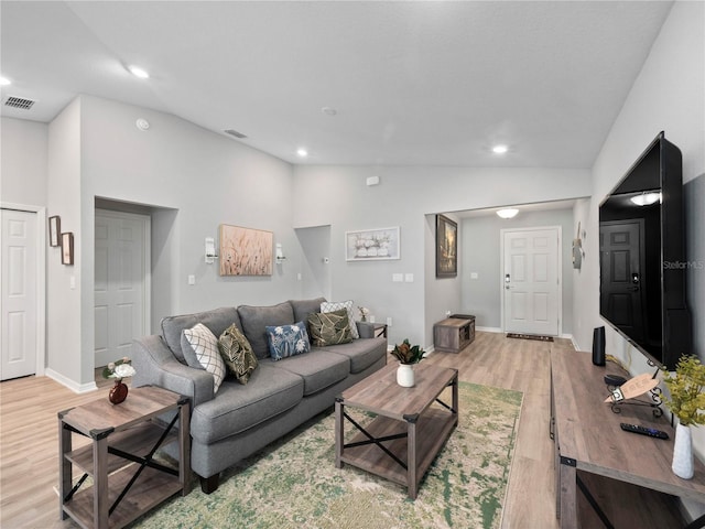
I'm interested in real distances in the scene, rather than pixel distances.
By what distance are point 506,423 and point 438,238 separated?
3.02 meters

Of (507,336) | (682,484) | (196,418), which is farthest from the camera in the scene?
(507,336)

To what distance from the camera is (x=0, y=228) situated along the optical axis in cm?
362

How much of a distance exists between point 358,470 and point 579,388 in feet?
4.54

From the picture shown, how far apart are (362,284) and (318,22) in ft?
12.2

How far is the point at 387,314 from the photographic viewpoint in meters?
4.94

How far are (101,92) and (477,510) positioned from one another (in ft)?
15.6

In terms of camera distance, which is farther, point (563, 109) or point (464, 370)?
point (464, 370)

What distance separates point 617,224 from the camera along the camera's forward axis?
1926mm

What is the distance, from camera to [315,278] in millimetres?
6324

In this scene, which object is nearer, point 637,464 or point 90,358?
point 637,464

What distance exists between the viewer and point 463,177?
4.34 metres

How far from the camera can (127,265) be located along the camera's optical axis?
4.29 meters

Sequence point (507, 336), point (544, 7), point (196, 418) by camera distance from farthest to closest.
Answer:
point (507, 336), point (196, 418), point (544, 7)

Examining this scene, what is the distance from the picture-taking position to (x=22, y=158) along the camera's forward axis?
12.2ft

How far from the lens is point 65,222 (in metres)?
3.57

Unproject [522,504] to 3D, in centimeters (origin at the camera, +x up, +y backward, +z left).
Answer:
(-127, -174, -90)

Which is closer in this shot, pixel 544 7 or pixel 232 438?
pixel 544 7

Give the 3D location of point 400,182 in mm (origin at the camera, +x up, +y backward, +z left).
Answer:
(1205, -4828, -704)

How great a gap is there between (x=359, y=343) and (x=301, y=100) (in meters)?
2.38

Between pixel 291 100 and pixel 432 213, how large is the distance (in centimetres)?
243

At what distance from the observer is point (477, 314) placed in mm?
6488

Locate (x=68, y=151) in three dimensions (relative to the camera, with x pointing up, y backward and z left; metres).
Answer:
(1.21, -3.51, 3.03)
